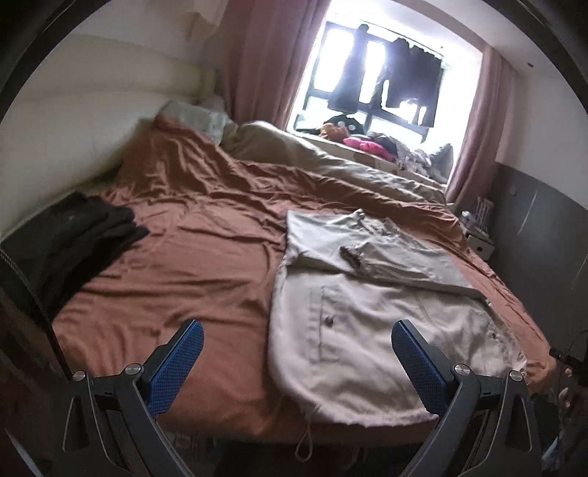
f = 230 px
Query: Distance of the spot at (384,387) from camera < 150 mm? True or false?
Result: false
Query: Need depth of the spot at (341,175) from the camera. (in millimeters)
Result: 1135 mm
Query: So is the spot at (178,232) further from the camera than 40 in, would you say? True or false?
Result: false
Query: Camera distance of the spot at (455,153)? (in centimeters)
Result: 161.8 cm
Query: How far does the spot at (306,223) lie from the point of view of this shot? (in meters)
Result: 0.675 m
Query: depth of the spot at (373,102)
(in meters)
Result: 1.872 m
